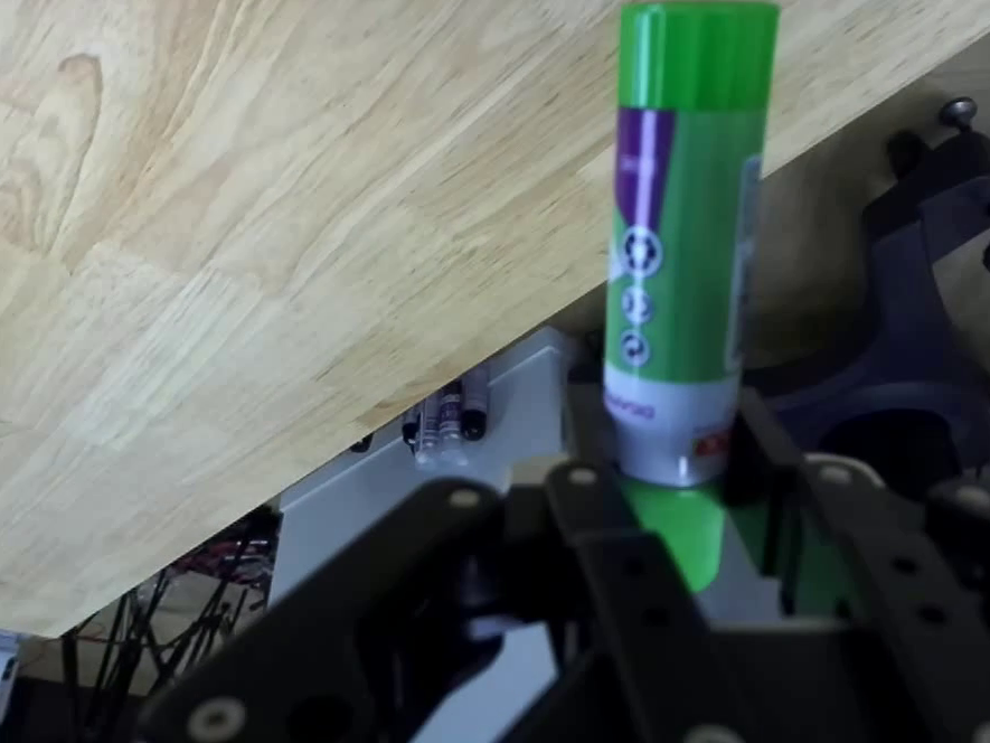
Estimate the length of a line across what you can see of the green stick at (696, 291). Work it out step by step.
Real span ≈ 2.4 cm
Endpoints: (609, 283), (747, 297)
Span in pixels = √((747 - 609)² + (297 - 283)²) = 139 px
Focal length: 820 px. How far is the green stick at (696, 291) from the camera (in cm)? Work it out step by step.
Depth = focal length × real span / span in pixels = 820 × 2.4 / 139 = 14.2 cm
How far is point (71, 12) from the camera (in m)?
0.33
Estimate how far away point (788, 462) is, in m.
0.14
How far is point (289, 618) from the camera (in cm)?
9.5
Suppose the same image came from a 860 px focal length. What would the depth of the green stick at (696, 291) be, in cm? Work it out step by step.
Depth = focal length × real span / span in pixels = 860 × 2.4 / 139 = 14.8 cm
